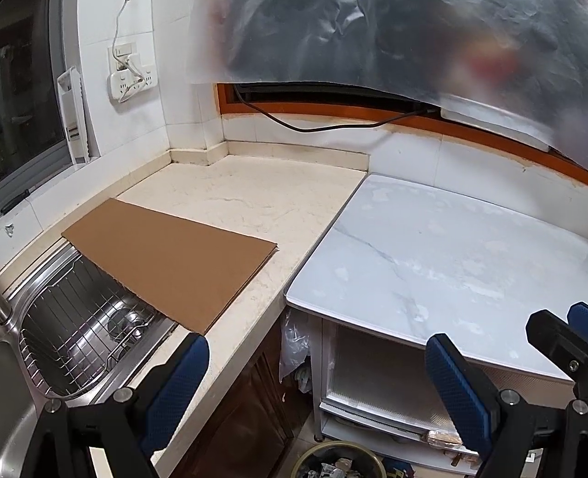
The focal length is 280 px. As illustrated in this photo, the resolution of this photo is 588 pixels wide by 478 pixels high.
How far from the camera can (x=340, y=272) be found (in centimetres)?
36.3

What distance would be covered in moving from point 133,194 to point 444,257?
2.230 ft

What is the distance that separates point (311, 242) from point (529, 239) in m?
0.408

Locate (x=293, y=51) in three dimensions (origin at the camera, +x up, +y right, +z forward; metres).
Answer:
(0.359, -0.007, 0.460)

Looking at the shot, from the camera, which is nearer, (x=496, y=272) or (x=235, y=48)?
(x=496, y=272)

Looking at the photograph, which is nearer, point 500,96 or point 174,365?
point 174,365

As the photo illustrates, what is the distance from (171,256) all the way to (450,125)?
1.799 ft

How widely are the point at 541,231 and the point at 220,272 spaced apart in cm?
59.6

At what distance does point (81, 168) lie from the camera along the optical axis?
1.765 feet

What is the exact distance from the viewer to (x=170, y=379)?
7.9 cm

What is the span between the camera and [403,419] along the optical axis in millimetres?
444

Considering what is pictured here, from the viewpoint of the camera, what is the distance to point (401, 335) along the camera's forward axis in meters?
0.277

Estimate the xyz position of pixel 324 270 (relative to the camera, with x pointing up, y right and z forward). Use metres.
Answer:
(-0.040, 0.040, 0.367)

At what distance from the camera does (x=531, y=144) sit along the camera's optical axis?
1.222 ft

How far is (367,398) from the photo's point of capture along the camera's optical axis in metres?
0.466

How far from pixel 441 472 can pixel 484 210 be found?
0.838m

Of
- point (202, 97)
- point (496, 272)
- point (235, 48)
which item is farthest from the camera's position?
point (202, 97)

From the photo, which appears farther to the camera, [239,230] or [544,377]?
[239,230]

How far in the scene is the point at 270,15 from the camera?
43.6 cm

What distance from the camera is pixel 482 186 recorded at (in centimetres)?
49.1

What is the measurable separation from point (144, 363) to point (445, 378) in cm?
29.8

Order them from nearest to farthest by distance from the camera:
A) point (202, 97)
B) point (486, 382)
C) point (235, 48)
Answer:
point (486, 382) < point (235, 48) < point (202, 97)

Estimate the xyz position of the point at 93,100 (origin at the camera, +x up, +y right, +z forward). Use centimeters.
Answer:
(34.0, -48.8, 49.7)
